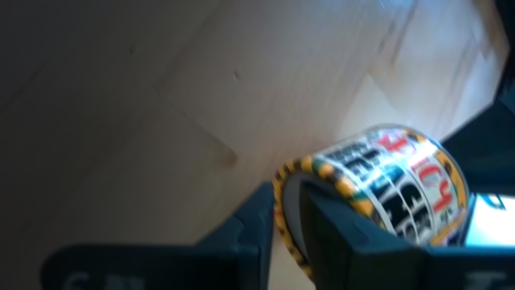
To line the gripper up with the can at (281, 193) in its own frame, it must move 0.3 cm down.
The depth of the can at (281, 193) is 11.5 cm.
